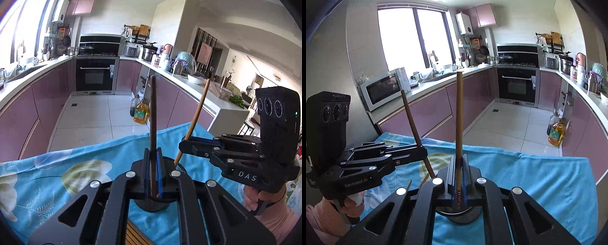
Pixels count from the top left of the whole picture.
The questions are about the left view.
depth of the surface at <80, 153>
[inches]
Somewhere near 10.3in.
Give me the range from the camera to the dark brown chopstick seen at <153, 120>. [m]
Roughly 0.115m.
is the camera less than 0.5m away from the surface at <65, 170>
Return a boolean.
True
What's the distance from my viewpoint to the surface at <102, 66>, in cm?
Its depth is about 183.0cm.
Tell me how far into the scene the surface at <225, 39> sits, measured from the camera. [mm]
Looks like 2561mm.
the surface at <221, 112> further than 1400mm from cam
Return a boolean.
False
